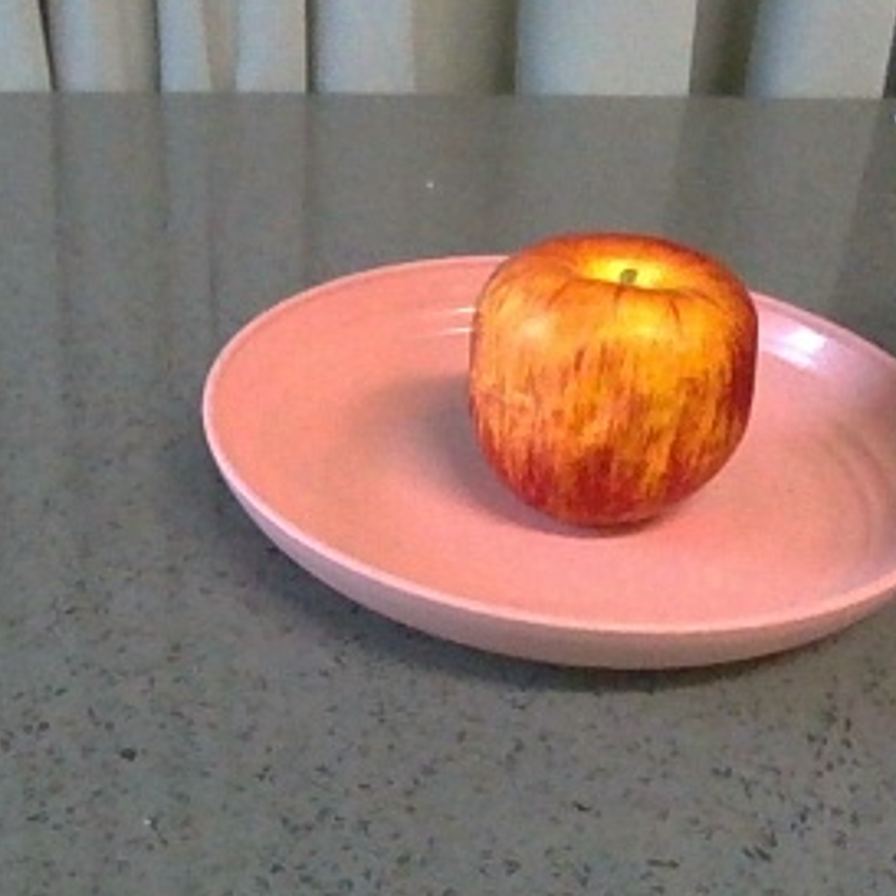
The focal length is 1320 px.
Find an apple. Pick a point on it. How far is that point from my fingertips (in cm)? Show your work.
Where the fingertips would meet: at (425, 725), depth ≈ 10.2 cm
Apple: at (612, 375), depth ≈ 29.2 cm
Ahead = object depth - fingertip depth = 29.2 - 10.2 = 19.0 cm
Right of the fingertips ≈ 5.8 cm
Down from the fingertips ≈ -3.8 cm
Distance = √(ahead² + right² + down²) = √(19.0² + 5.8² + (-3.8)²) = 20.2 cm
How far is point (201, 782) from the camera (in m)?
0.259
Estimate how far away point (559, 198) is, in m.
0.578
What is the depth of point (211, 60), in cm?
70.0
